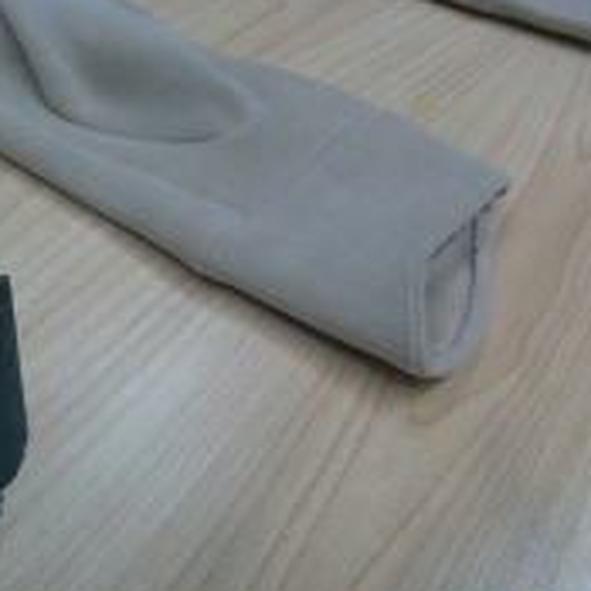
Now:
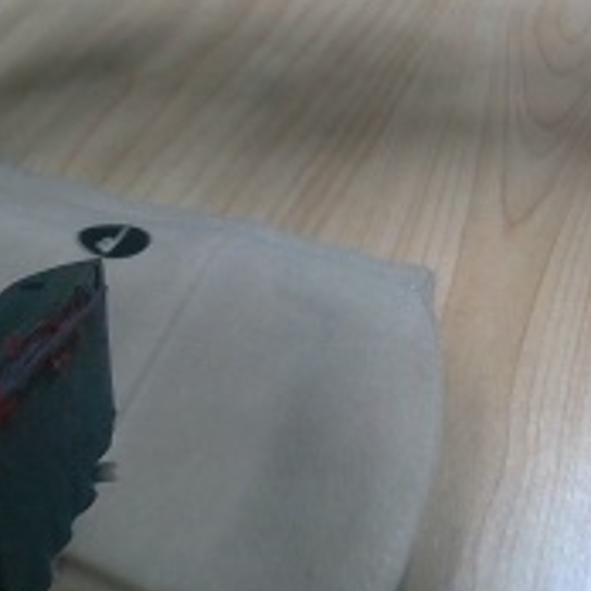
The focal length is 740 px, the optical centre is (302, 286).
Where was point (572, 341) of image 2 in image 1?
out of view
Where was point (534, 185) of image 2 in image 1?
out of view
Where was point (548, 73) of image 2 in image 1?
out of view
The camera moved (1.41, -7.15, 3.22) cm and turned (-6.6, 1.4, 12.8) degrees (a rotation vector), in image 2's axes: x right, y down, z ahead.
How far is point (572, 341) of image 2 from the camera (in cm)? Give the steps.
Match in image 1: out of view, so can't triangulate
Estimated depth ≈ 17.9 cm
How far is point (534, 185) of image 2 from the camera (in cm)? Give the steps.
Match in image 1: out of view, so can't triangulate
Estimated depth ≈ 21.3 cm
